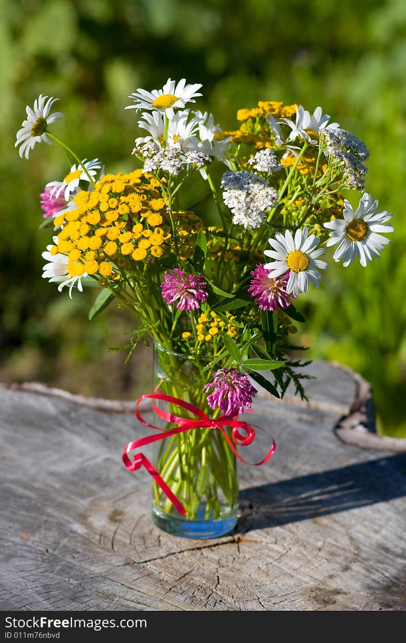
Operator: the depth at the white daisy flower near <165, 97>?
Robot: 783 mm
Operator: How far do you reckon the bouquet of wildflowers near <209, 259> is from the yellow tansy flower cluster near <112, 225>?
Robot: 88 mm
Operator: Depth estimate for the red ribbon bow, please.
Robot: 852 mm
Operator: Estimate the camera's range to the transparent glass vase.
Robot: 873 mm
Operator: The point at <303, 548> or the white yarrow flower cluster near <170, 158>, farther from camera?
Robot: the point at <303, 548>
